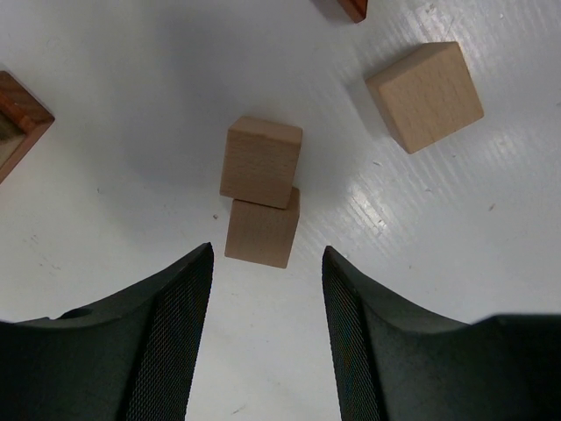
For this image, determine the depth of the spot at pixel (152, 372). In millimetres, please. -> It's 84 millimetres away.
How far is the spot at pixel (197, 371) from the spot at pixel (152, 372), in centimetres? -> 17 centimetres
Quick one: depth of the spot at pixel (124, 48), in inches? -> About 6 inches from the camera.
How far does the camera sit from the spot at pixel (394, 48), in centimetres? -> 14 centimetres from the camera.
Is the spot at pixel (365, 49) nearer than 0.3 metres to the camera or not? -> Yes.
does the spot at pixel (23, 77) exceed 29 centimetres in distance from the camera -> No.
